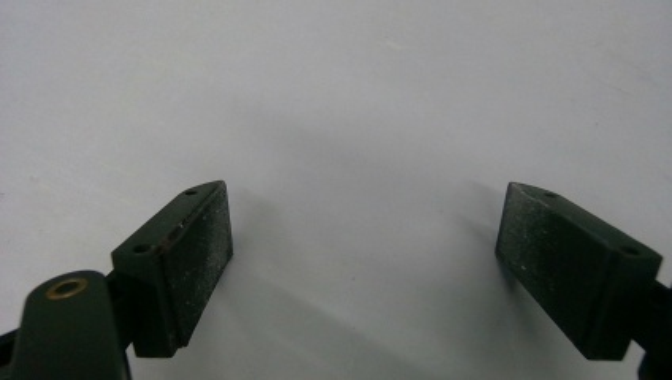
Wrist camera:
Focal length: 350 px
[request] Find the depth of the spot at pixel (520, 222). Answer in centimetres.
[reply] It's 8.2 centimetres away.
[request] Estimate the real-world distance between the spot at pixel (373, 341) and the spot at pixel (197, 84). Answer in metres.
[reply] Around 0.108 metres.
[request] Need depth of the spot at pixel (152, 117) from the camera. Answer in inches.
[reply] Looks like 4.8 inches.
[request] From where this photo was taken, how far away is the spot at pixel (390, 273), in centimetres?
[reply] That's 10.0 centimetres.
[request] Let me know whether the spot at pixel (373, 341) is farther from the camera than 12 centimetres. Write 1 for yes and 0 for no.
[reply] 0
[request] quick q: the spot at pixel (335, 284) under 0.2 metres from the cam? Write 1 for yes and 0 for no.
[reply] 1
